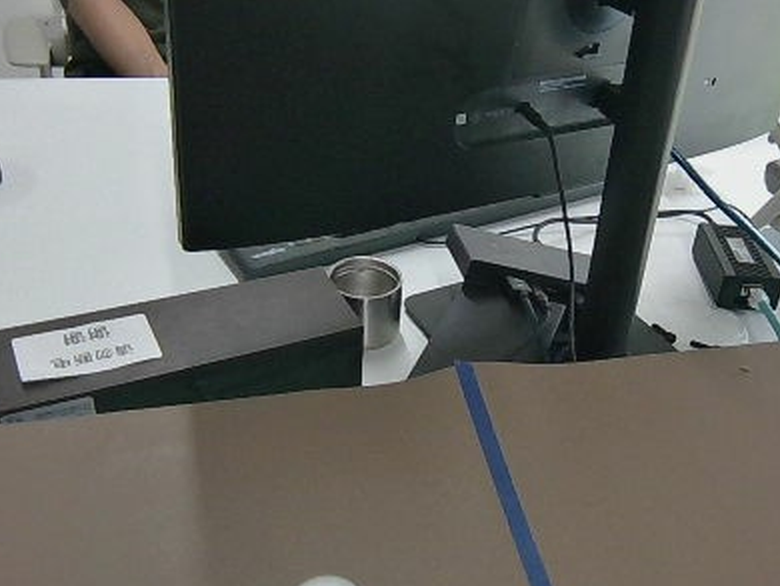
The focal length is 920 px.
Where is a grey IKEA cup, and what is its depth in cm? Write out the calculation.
Position in the image: (363, 279)
Opposite edges: (355, 256), (395, 336)
Size in the image = sqrt((395 - 355)^2 + (336 - 256)^2) = 89 px
Real size ≈ 7.1 cm
Distance = focal length * real size / size in the image = 920 * 7.1 / 89 = 73.4 cm
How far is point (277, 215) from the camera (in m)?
0.566
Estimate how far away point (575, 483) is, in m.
0.481
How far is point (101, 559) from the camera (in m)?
0.410
